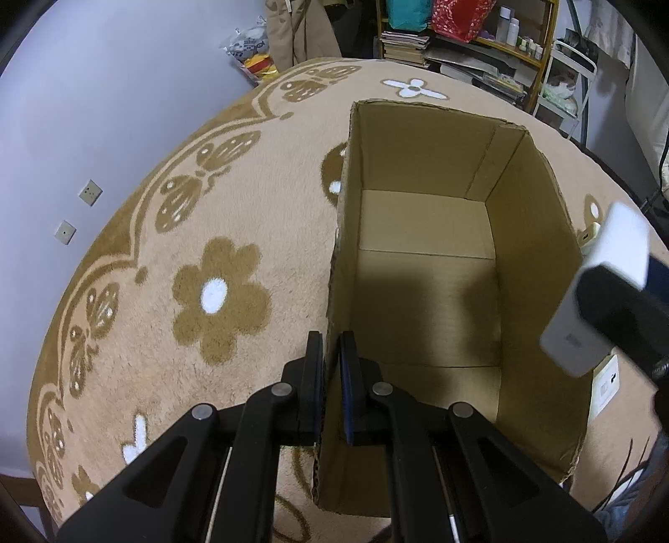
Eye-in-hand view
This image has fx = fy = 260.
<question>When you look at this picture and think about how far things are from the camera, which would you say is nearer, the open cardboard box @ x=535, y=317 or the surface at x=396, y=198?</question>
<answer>the open cardboard box @ x=535, y=317</answer>
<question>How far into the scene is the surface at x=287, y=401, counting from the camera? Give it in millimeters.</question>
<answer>around 74 mm</answer>
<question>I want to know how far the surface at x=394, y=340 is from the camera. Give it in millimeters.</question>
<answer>around 196 mm</answer>
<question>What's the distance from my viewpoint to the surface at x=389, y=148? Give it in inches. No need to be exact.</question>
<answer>around 8 in</answer>
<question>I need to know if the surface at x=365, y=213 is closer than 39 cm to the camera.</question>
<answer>yes</answer>
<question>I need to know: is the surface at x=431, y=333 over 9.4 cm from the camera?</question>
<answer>yes</answer>
